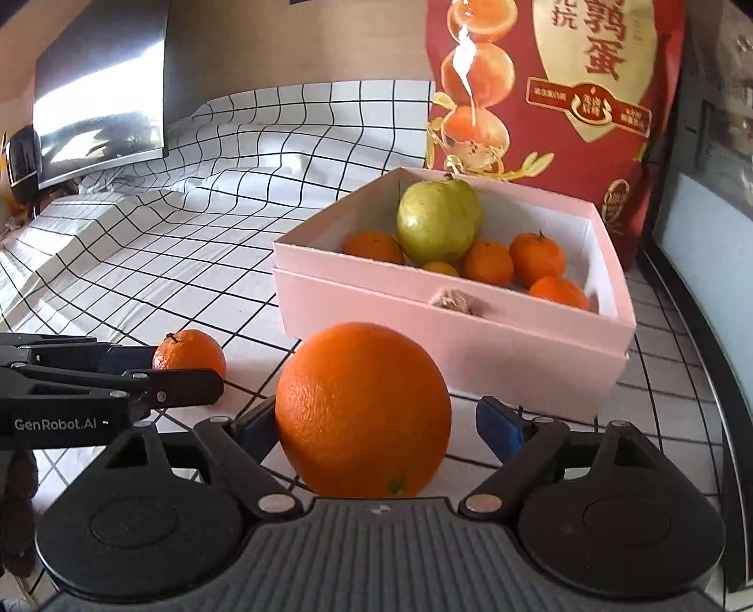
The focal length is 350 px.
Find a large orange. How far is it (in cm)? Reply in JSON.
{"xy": [362, 405], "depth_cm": 10.0}
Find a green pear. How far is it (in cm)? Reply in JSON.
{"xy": [437, 221], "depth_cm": 23.2}
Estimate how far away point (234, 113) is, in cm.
48.1
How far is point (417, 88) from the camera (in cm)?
37.7
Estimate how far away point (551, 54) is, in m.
0.22
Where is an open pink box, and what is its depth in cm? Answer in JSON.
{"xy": [358, 282], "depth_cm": 17.8}
